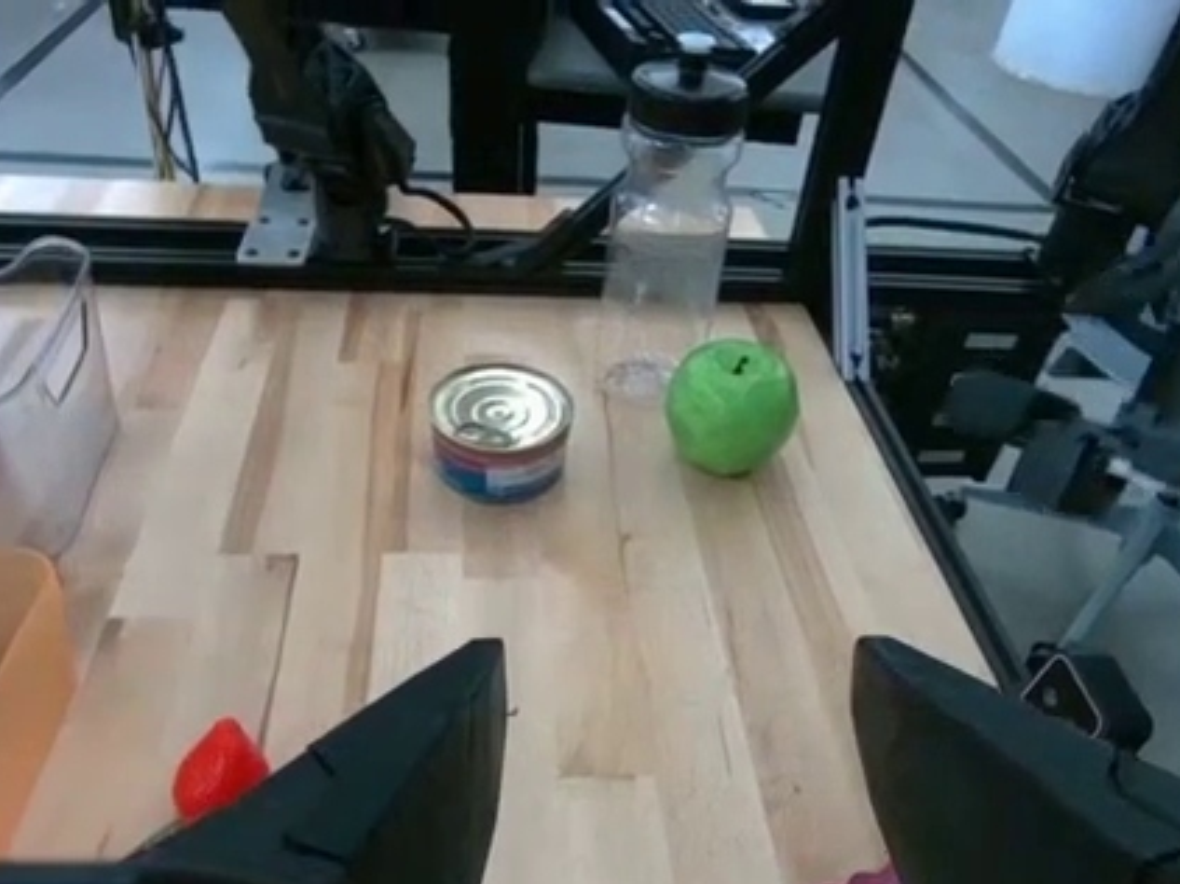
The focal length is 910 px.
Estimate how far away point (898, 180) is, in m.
3.309
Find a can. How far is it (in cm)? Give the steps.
Pixel: (499, 404)
Endpoints: (434, 433), (569, 433)
Size in the image = 569 − 434 = 135 px
Real size ≈ 7.6 cm
Depth = focal length × real size / size in the image = 910 × 7.6 / 135 = 51.2 cm
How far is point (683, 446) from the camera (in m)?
0.557
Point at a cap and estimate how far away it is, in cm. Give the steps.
Pixel: (692, 96)
Endpoints: (633, 88), (745, 88)
Size in the image = 745 − 633 = 112 px
Real size ≈ 6.1 cm
Depth = focal length × real size / size in the image = 910 × 6.1 / 112 = 49.6 cm
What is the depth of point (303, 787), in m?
0.067
